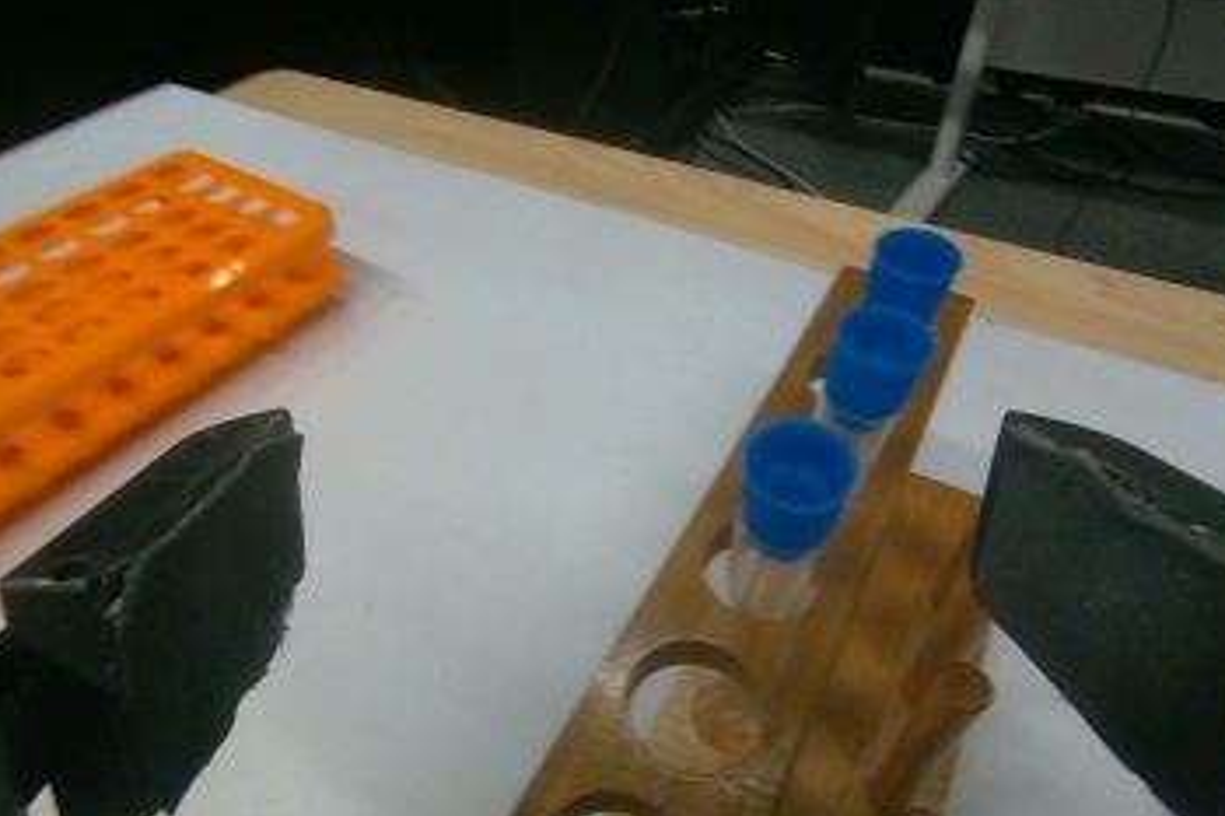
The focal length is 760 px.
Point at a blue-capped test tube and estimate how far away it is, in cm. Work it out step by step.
Position in the image: (799, 467)
Endpoints: (739, 512), (833, 525)
Size in the image = sqrt((833 - 739)^2 + (525 - 512)^2) = 95 px
Physical size: about 1.3 cm
Distance = focal length * physical size / size in the image = 760 * 1.3 / 95 = 10.4 cm
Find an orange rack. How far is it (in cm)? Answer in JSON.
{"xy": [36, 341], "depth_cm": 27.7}
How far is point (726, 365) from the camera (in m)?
0.311
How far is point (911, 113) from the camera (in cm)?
182.7
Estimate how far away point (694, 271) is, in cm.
36.1
